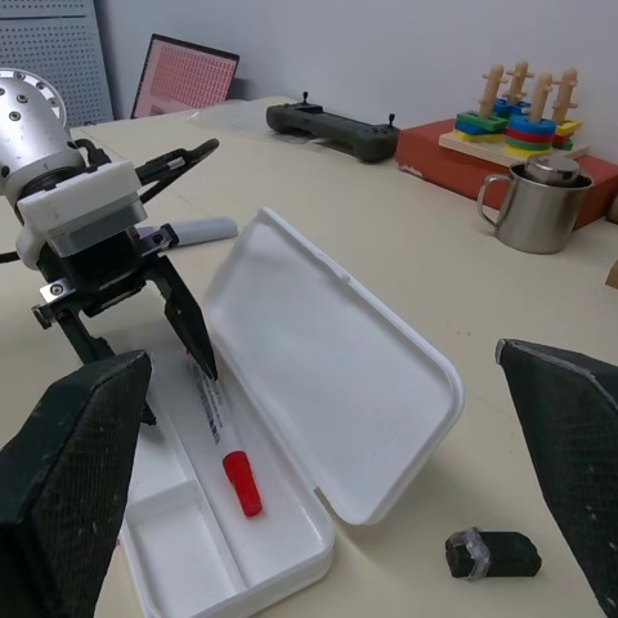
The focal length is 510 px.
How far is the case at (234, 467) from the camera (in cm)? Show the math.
True size: about 16.6 cm
Endpoints: (135, 587), (375, 299)
Apparent size = sqrt((375 - 135)^2 + (587 - 299)^2) = 375 px
Depth = focal length * true size / apparent size = 510 * 16.6 / 375 = 22.6 cm
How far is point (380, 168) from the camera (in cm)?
68.0
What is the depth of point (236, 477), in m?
0.258
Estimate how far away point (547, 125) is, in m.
0.533
